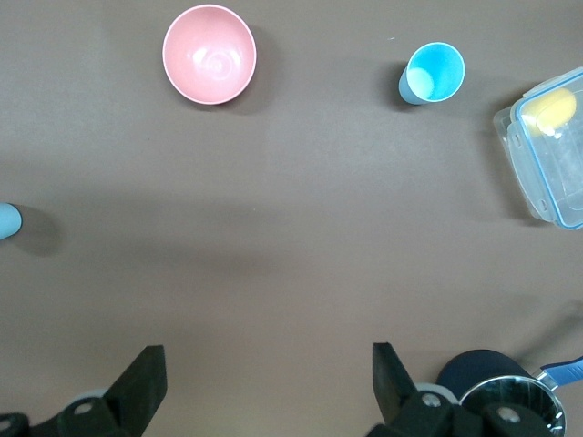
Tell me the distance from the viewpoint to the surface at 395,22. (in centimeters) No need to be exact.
Roughly 53 centimeters
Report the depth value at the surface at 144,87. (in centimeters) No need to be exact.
Roughly 56 centimeters
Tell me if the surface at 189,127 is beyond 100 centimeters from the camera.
No
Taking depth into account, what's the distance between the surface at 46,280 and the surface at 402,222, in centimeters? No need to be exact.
Roughly 62 centimeters
